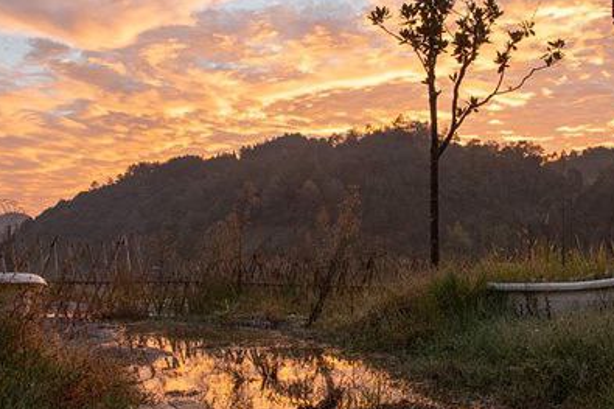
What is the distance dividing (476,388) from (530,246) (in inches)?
206

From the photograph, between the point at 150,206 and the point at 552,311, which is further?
the point at 150,206

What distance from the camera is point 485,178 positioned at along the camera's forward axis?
46.4 metres

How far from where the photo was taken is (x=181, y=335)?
10141 mm

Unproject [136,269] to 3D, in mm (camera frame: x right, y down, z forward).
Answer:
(-3740, 1423, 15269)

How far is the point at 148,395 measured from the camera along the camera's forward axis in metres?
5.87

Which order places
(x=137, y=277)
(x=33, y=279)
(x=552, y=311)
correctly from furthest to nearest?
(x=137, y=277) → (x=552, y=311) → (x=33, y=279)

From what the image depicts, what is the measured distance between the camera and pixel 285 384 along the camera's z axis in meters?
6.50

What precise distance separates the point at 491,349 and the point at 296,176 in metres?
43.9

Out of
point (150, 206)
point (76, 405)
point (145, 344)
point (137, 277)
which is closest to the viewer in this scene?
point (76, 405)

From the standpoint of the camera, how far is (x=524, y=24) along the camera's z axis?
37.0ft

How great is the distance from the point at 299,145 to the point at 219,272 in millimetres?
44240

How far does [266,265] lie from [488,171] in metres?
35.3

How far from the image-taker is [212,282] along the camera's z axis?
539 inches

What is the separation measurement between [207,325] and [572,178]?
40.9 metres

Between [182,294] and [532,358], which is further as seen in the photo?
[182,294]

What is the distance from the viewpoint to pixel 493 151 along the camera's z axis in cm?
4997

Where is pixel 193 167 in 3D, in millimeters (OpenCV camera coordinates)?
(-9333, -3088, 56995)

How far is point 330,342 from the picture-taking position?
9.06 meters

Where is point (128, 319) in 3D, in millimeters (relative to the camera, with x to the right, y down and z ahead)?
(-3226, 2071, 12636)

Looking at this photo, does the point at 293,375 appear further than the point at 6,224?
No

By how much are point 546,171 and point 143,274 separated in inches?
1546

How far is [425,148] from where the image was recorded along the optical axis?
168 ft
